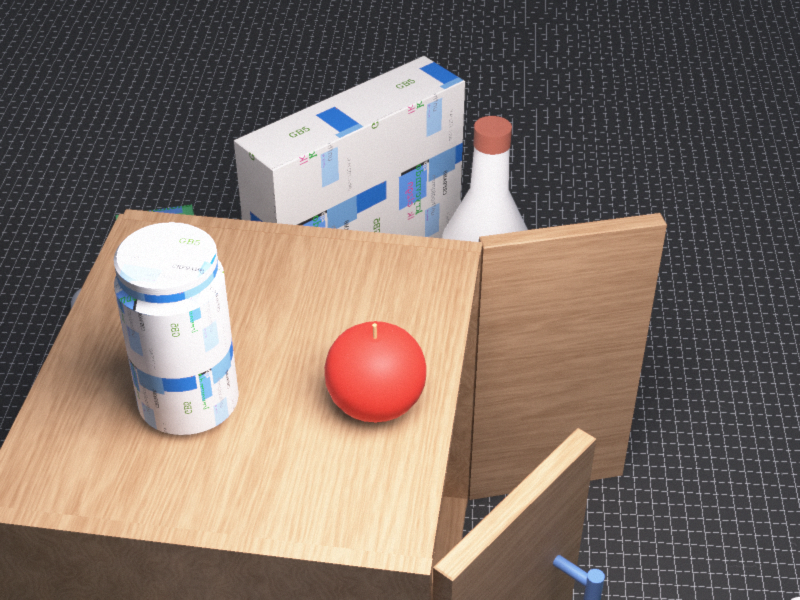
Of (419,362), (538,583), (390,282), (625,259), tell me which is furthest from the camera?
(625,259)

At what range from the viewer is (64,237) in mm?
1391

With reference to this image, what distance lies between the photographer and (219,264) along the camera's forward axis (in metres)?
0.745

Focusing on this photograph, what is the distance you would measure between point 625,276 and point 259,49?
856mm

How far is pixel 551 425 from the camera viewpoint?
1.070m

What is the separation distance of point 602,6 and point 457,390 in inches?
42.79

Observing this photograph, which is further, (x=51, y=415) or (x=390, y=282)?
(x=390, y=282)

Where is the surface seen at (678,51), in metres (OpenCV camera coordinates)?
(0.367, -0.328, 1.679)

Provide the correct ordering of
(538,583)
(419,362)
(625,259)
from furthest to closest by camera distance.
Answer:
1. (625,259)
2. (538,583)
3. (419,362)

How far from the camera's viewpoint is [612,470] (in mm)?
1128

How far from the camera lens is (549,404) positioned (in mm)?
1052

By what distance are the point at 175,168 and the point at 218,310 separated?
782 mm

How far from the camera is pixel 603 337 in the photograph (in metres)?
1.012

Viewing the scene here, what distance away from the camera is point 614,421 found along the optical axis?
3.555ft

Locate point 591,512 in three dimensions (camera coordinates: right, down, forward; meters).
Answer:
(0.167, 0.185, 1.108)

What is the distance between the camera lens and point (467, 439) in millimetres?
1054

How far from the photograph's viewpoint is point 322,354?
2.760ft

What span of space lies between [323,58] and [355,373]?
3.212 ft

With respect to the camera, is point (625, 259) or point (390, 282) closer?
point (390, 282)

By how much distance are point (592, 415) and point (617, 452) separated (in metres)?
0.060

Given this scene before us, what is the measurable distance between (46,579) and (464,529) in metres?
0.423

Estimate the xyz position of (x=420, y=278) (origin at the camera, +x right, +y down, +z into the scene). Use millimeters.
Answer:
(14, -15, 898)
